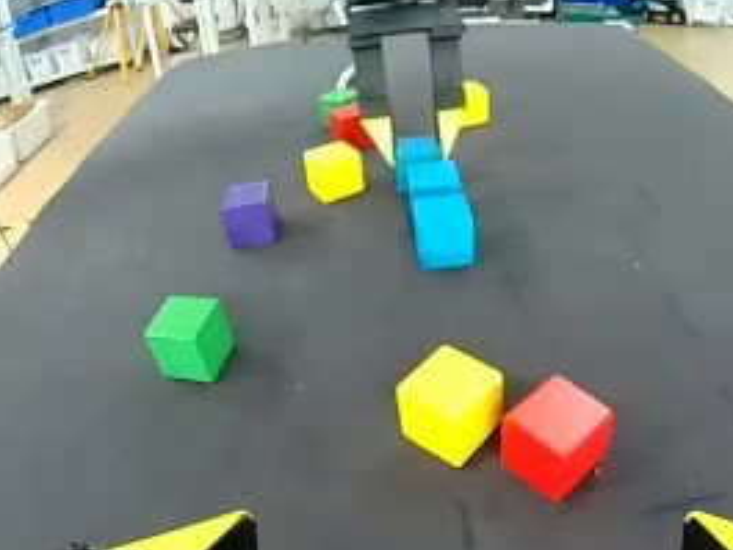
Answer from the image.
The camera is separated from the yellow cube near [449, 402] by 210mm.
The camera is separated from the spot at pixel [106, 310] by 339mm.
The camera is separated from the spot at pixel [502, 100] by 530mm.
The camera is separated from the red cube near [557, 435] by 190mm.
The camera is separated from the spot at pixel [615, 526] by 187mm.
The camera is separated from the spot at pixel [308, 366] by 279mm.
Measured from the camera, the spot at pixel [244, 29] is 3703mm away.
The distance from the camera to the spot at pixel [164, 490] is 230mm.
